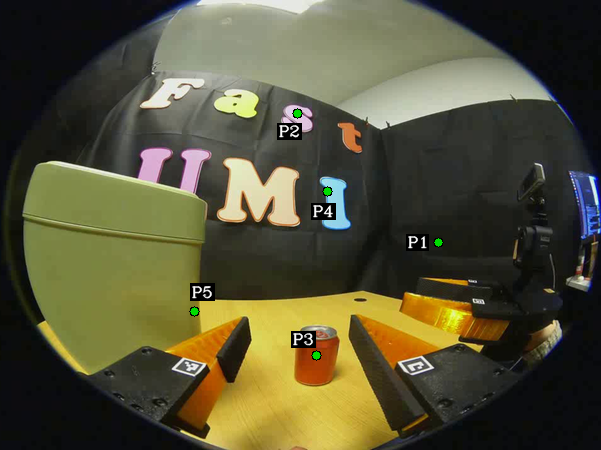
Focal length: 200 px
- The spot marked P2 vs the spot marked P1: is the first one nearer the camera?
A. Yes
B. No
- B. No
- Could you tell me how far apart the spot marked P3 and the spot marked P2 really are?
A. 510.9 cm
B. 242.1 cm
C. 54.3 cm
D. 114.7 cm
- D. 114.7 cm
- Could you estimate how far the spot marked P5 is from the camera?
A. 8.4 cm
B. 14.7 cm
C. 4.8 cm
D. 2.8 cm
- B. 14.7 cm
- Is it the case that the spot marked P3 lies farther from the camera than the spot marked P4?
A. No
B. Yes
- A. No
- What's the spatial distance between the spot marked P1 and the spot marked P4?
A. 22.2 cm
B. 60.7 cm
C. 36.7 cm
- B. 60.7 cm
